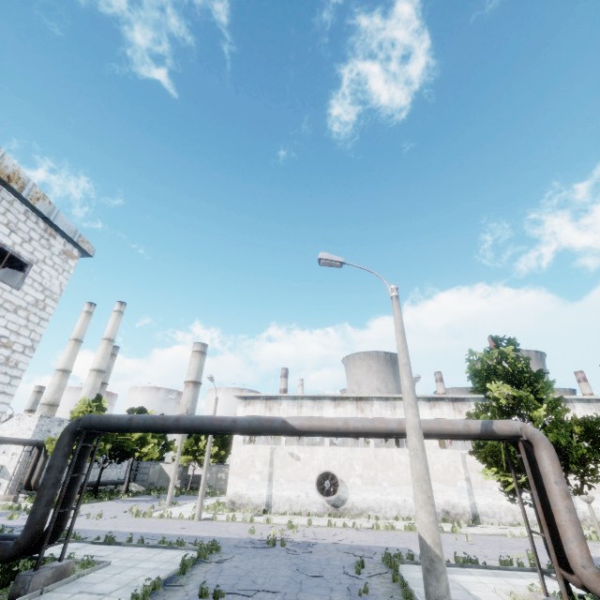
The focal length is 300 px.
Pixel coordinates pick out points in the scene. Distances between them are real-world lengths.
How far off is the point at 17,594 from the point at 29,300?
9.01 metres

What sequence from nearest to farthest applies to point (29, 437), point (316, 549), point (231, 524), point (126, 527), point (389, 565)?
1. point (389, 565)
2. point (316, 549)
3. point (126, 527)
4. point (231, 524)
5. point (29, 437)

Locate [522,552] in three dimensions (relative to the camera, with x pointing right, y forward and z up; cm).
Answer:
(1215, 1638, -1379)

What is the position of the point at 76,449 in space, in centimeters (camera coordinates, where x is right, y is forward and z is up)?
(-845, 1134, -565)

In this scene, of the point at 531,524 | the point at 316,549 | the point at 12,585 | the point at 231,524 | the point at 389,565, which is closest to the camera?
the point at 12,585

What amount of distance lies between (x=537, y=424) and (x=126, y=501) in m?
38.2

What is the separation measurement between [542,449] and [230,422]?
1051cm

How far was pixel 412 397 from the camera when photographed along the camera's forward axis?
7.86 m

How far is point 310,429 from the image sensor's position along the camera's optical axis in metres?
10.7

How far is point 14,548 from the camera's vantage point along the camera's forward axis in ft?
32.2

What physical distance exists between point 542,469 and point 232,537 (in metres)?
16.6

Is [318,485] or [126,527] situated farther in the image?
[318,485]

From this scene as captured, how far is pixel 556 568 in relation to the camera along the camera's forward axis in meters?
8.50

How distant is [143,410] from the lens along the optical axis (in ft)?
135

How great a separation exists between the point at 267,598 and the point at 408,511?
64.7ft

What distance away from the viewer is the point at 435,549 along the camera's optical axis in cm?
634

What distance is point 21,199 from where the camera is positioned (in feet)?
31.4

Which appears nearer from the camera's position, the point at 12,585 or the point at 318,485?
the point at 12,585

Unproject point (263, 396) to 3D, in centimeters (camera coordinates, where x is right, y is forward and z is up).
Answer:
(-367, 3050, -977)

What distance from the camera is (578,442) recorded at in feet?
34.1

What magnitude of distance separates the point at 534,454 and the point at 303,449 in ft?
69.9

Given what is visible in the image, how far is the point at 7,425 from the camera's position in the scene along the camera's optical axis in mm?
32938

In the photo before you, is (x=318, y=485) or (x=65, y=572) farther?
(x=318, y=485)
